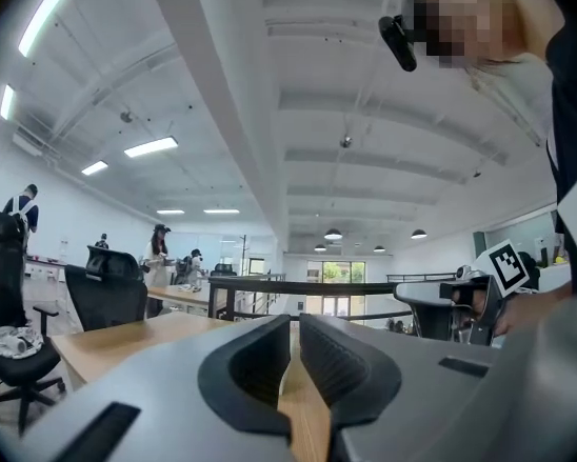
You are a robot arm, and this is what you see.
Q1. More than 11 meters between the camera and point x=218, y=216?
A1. Nope

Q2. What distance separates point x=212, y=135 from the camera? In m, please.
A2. 3.015 meters

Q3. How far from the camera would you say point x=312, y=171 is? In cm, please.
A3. 419.7 centimeters

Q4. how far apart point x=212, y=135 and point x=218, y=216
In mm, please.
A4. 3575 millimeters

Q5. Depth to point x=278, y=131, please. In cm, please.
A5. 283.6 centimeters

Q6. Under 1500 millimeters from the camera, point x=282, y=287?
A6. Yep

